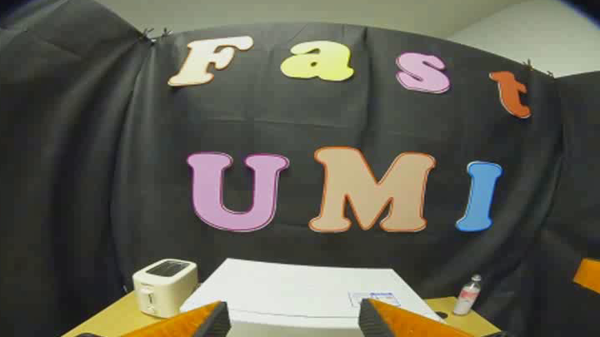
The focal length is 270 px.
**Question:** dist the point at (180,92) to the toaster at (165,286)? Use centimeters. Leave out the unit.
**Answer:** 69.6

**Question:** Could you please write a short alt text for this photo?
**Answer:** Colourful cut-out letters hang on a black curtain above a table, seen from a robot gripper's camera.

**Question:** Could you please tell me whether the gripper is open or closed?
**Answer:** The gripper is open, with its two orange fingers spread apart.

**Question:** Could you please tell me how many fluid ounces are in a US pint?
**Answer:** 16 US fluid ounces

**Question:** If I'm looking through this camera, how far away is the point at (324,208)? Use centimeters. Leave out the unit.
**Answer:** 74.6

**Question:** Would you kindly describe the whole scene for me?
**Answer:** A black curtain decorated with large colourful letters reading "Fast UMI" hangs behind a light wooden table. On the table are a cream-coloured toaster on the left, a large white object with a label in the middle, and a small bottle on the right. Two orange gripper fingers reach in from the bottom of the view.

**Question:** What's the distance to the toaster at (165,286) from the camera position? Use centimeters. Leave out the unit.
**Answer:** 53.0

**Question:** Say the depth of the point at (192,83). Use centimeters. Leave out the unit.
**Answer:** 82.5

